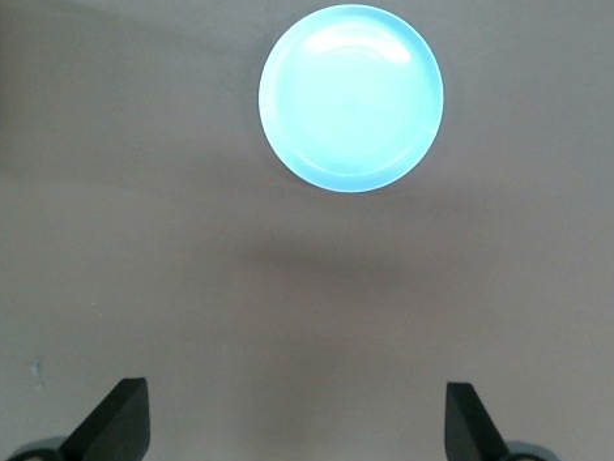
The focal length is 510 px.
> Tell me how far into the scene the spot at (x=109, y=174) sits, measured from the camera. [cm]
55.1 cm.
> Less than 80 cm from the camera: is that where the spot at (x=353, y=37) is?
Yes.
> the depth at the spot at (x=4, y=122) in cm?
53.9 cm.
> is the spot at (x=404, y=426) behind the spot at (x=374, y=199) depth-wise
Yes.
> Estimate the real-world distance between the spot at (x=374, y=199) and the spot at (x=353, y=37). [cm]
16.9 cm.
